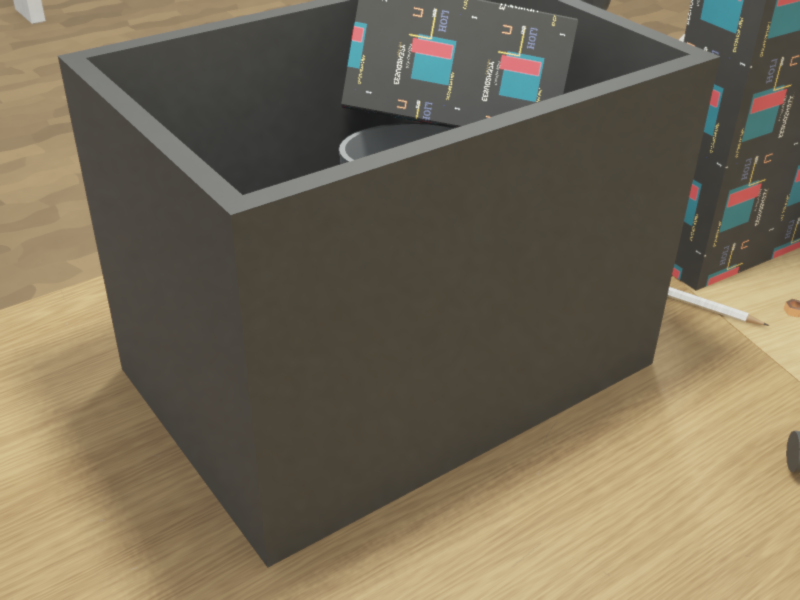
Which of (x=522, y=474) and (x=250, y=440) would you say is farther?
(x=522, y=474)

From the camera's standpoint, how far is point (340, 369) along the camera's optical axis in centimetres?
46.9

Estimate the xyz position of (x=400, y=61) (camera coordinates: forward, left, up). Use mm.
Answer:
(539, 0, 134)

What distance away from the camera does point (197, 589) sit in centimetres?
50.2

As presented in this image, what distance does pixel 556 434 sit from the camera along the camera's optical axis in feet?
1.966

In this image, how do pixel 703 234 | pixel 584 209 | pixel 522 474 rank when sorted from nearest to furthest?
pixel 584 209 < pixel 522 474 < pixel 703 234

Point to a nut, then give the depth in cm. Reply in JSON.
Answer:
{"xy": [792, 307], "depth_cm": 69.9}

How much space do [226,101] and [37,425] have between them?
0.767 ft

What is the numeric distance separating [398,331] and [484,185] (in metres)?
0.084

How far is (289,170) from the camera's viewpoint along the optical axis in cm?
63.0

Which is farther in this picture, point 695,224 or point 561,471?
point 695,224

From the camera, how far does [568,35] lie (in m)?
0.543

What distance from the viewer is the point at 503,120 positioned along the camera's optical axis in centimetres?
45.8

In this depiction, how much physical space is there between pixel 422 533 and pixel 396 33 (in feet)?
0.919

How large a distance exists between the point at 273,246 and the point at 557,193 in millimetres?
170

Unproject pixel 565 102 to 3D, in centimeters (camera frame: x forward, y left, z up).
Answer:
(47.5, -8.2, 9.8)

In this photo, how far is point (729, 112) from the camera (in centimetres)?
64.5

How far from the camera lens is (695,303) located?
706 millimetres
